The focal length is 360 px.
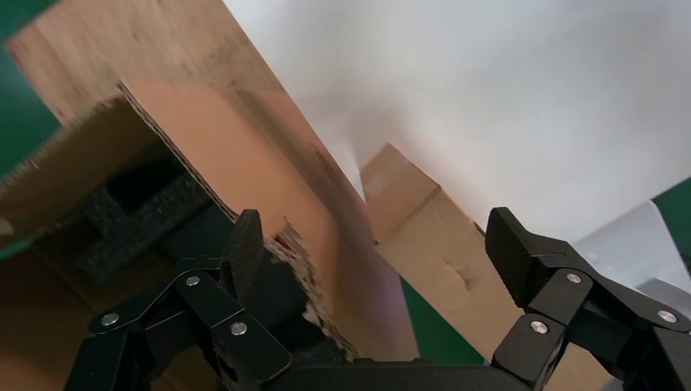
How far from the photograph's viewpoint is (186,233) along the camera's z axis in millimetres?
474

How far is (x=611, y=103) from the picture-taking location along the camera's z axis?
424mm

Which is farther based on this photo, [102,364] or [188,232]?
[188,232]

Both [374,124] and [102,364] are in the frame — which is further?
[374,124]

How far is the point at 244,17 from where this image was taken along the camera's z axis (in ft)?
1.32

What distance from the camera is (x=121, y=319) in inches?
3.65

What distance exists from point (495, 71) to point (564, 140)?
0.12m

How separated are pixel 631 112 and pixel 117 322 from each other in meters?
0.54

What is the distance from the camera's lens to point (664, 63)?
0.41 metres

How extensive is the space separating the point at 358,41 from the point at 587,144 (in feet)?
1.01

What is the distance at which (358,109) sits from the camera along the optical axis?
426 mm

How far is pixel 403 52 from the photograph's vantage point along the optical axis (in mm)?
411

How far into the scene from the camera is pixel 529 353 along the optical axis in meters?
0.08

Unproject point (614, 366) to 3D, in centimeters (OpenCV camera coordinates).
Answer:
(7.6, 4.7, 10.0)

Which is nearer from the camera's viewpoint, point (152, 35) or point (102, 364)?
point (102, 364)

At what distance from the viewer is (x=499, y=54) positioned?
0.41 m

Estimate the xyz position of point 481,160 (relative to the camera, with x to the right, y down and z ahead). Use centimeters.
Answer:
(16.8, -4.8, 44.0)

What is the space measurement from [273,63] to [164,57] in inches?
5.04

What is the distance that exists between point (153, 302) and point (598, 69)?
0.51 meters

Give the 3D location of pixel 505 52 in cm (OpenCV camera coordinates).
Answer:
(18.6, -17.2, 41.1)

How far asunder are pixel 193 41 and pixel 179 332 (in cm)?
39.9
